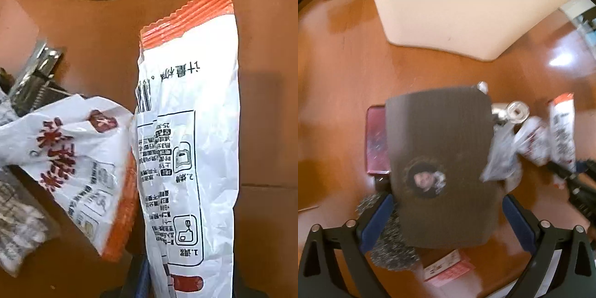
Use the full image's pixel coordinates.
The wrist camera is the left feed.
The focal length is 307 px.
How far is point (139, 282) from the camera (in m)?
0.098
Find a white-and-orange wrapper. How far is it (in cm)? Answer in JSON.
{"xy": [189, 167], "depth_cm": 9.1}
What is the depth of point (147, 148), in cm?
9.6
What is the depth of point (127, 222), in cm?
14.4
